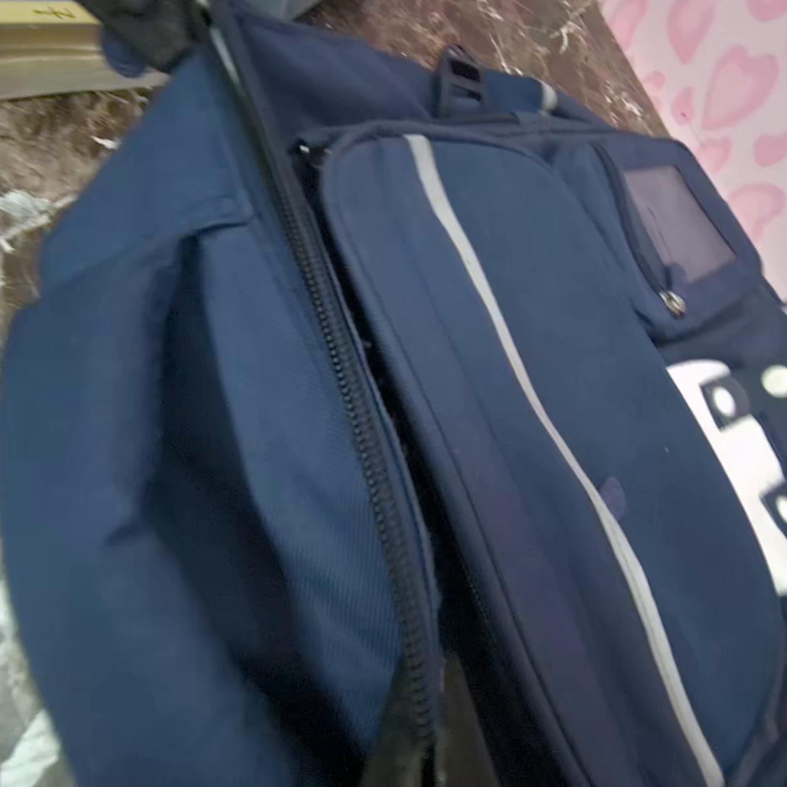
In this wrist-cam shot, should you move up or down to point straight at the black buckle at 459,77?

up

How much approach distance remains between the fingertips and the black buckle at 459,77?

approximately 213 mm

Is the black buckle at 459,77 left or right of the robot hand?

right

